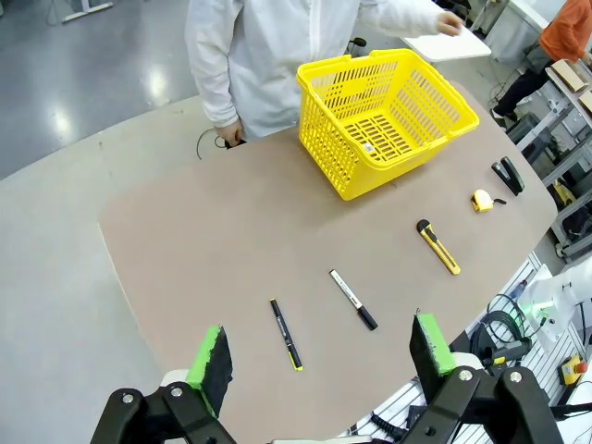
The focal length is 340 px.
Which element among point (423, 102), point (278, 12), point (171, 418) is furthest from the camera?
point (423, 102)

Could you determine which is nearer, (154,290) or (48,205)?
(154,290)

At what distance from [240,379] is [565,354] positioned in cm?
107.9

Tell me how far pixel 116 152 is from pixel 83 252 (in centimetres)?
59.8

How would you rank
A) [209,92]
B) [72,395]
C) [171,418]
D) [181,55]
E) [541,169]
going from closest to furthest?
[171,418] < [209,92] < [72,395] < [181,55] < [541,169]

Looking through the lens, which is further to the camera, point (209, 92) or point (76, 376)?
point (76, 376)

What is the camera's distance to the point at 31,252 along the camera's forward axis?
4.268 ft

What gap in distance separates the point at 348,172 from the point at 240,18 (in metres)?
0.43

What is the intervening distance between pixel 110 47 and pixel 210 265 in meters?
2.41

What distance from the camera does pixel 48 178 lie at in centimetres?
148.6

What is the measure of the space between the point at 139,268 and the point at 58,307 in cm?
108.1

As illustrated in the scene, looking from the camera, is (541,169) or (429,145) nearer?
(429,145)

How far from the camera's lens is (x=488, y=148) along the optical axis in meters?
0.90

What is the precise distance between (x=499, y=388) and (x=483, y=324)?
0.85 metres

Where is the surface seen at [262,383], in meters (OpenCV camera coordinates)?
(-0.054, 0.266, 0.519)

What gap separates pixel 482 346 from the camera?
758 mm

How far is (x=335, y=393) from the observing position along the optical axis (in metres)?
0.53

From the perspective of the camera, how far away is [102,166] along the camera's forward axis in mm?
1583

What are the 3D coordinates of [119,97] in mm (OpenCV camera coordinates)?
(-1128, -825, 1853)

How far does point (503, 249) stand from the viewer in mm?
744

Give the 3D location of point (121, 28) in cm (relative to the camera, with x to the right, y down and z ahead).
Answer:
(-143.0, -163.2, 217.0)

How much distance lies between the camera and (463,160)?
843 mm

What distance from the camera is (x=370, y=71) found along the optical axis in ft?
2.26
